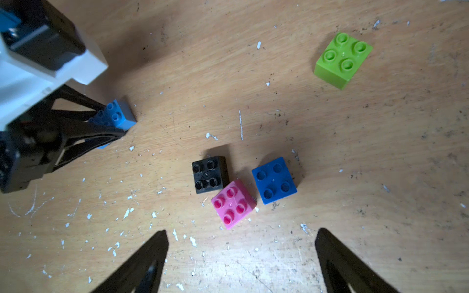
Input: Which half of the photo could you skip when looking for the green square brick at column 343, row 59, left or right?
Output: left
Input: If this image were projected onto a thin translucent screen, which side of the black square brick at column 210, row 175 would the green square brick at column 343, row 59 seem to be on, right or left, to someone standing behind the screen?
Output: left
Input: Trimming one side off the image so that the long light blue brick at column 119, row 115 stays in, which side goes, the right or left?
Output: right
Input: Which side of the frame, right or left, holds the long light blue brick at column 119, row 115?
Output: left
